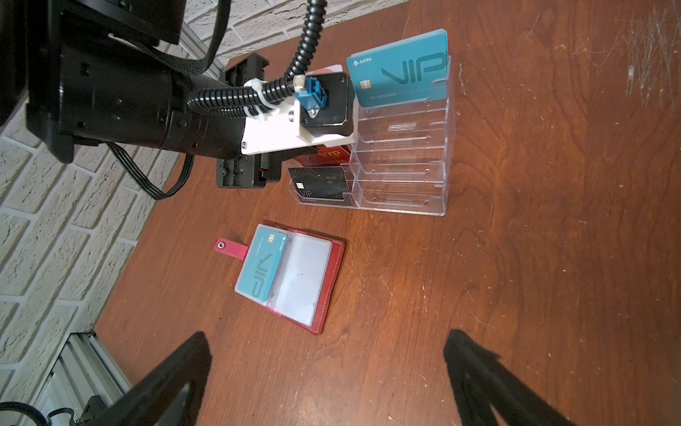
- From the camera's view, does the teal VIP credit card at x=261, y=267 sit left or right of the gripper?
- left
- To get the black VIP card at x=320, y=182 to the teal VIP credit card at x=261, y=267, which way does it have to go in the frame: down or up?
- down
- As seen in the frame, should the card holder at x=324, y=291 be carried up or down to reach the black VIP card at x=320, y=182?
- up
